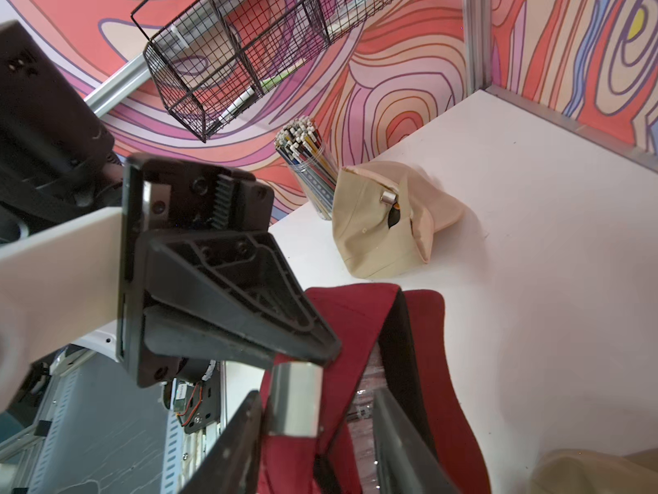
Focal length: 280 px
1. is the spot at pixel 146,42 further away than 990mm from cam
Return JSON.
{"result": false}
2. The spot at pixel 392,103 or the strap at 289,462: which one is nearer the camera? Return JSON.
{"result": "strap at 289,462"}
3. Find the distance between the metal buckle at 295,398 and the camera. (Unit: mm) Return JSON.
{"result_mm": 87}
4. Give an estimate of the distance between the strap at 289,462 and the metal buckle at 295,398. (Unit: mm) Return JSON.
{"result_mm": 16}
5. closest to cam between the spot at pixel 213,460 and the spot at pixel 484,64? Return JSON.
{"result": "spot at pixel 213,460"}
